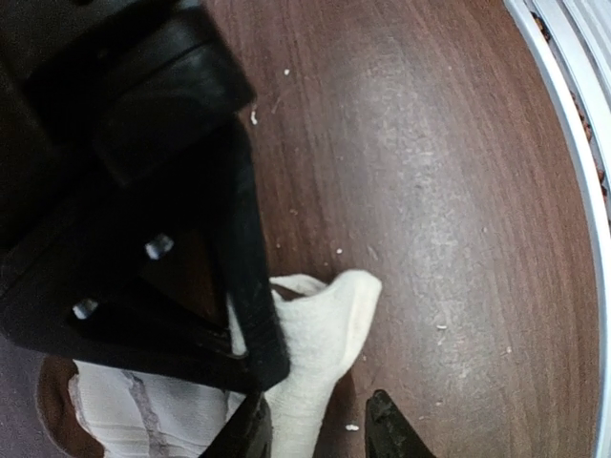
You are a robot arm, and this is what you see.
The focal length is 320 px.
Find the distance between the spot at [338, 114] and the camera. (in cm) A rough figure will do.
That's 11cm.
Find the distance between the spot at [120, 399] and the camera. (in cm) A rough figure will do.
That's 11cm.
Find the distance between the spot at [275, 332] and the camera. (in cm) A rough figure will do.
That's 8cm.
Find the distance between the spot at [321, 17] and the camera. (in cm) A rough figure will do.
That's 12cm.
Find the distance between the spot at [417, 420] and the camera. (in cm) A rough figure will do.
That's 11cm.
